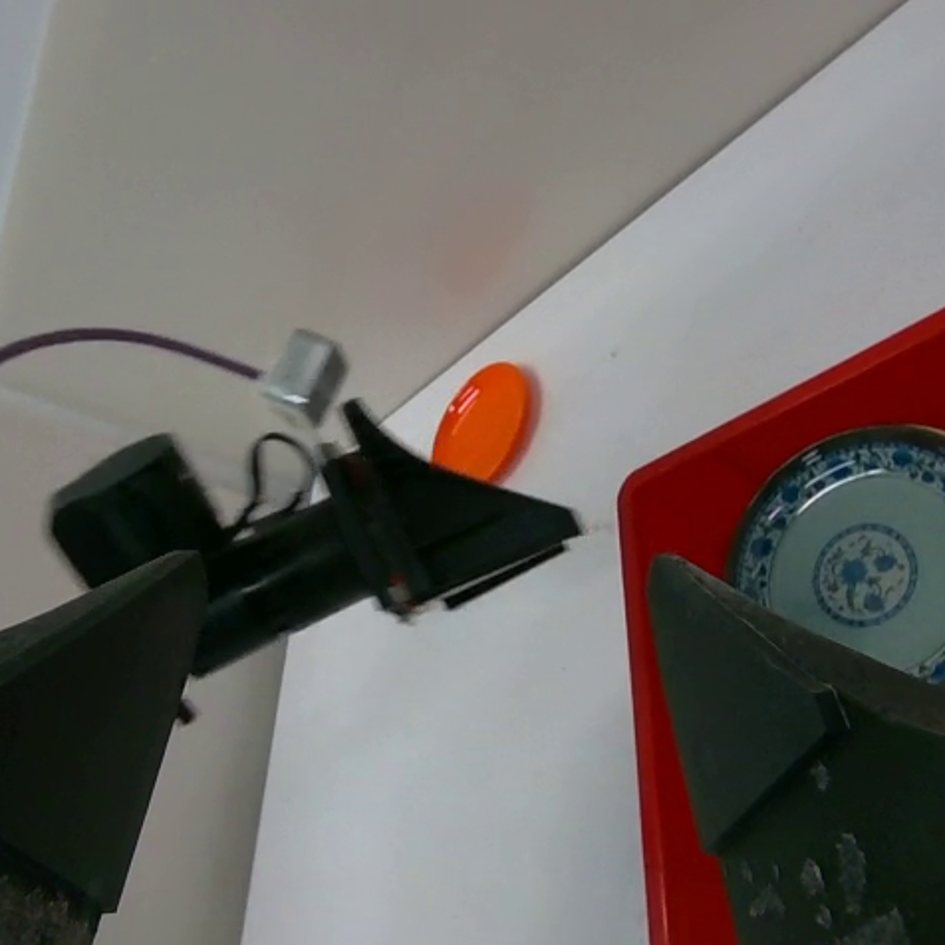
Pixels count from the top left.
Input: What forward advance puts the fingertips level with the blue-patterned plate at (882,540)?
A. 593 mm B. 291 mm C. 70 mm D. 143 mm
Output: D
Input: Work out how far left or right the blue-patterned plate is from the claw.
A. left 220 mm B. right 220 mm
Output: B
